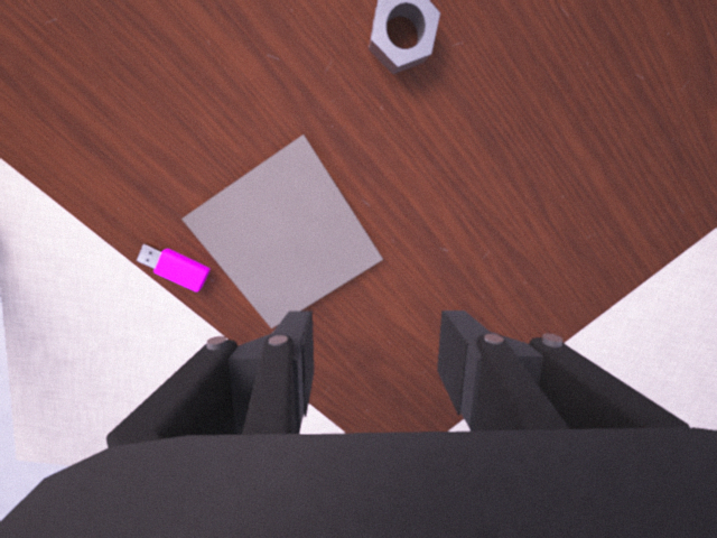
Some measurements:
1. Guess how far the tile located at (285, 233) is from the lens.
8 in
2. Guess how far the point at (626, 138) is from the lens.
8 in
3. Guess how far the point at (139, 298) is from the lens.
9 in
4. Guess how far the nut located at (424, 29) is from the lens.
7 in
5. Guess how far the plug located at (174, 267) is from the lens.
8 in
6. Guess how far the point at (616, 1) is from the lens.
7 in
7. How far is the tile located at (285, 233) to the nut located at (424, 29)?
5 in
